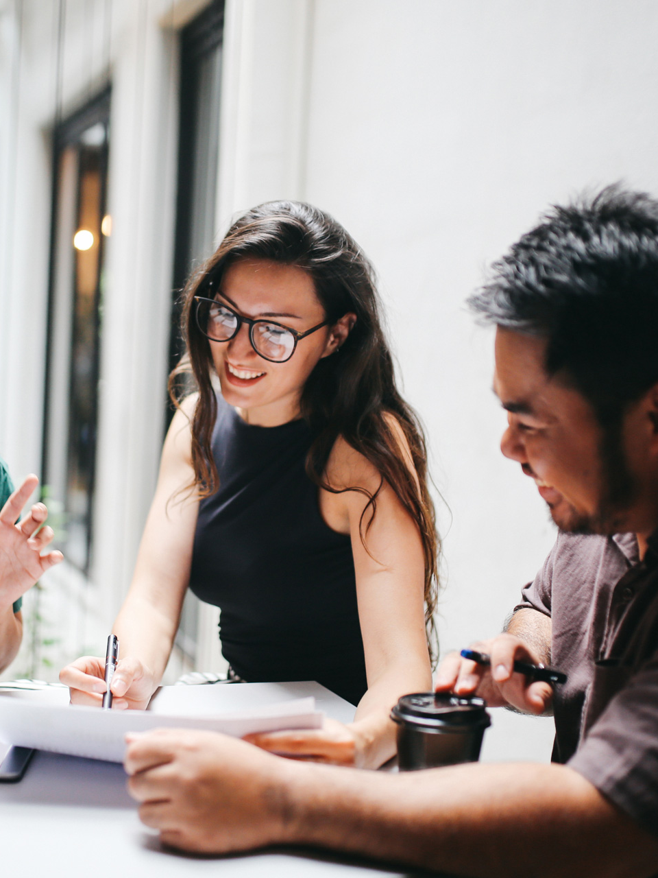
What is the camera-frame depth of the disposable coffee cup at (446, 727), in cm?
93.8
